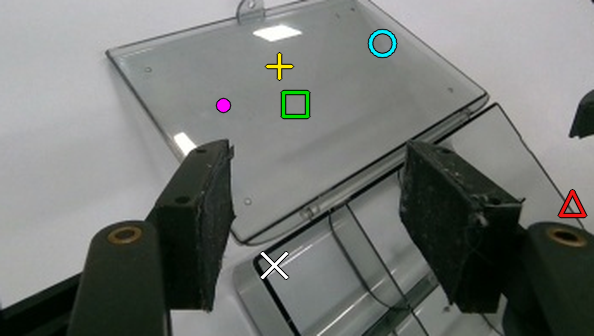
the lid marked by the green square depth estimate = 22.5 cm.
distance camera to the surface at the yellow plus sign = 23.0 cm.
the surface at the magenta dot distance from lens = 20.5 cm.
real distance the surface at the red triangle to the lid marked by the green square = 24.1 cm.
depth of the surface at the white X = 18.3 cm.
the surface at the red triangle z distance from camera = 30.2 cm.
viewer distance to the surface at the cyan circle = 27.5 cm.
